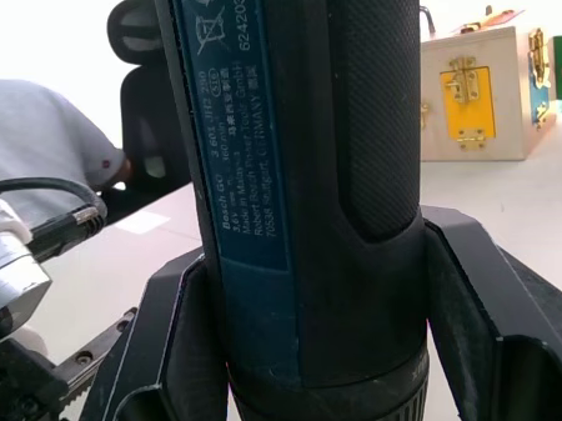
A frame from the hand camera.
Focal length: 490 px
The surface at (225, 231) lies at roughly 0.071 meters from the camera.
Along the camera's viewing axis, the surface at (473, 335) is 0.063 meters out.
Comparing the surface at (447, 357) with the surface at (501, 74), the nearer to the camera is the surface at (447, 357).
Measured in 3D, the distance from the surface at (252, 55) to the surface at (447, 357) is 0.053 meters.
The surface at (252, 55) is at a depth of 0.061 meters.
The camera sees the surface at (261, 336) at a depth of 0.076 meters.
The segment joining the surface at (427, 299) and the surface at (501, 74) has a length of 0.550 meters.
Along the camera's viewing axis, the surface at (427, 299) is 0.082 meters out.
